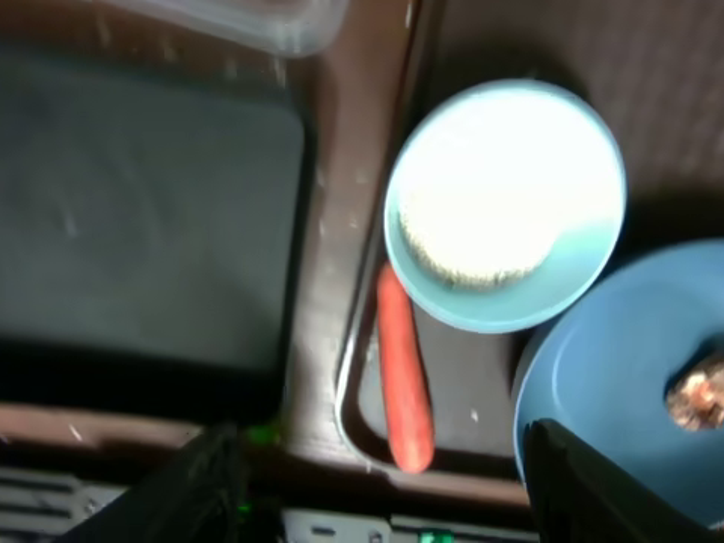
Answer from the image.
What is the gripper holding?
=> Nothing that can be seen
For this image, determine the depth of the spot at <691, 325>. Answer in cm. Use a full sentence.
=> The distance from the camera to the spot at <691, 325> is 31 centimetres.
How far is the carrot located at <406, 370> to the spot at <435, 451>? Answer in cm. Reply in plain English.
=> Straight-line distance, the carrot located at <406, 370> to the spot at <435, 451>: 8 centimetres.
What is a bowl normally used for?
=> It is used for holding food.
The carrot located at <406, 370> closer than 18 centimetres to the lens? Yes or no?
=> no
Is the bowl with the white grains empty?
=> No, it has white grains in it.
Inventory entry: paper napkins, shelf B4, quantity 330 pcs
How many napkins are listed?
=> 330 pcs
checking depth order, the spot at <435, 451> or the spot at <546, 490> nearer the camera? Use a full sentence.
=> Between the spot at <435, 451> and the spot at <546, 490>, the one closer to the camera is the spot at <546, 490>.
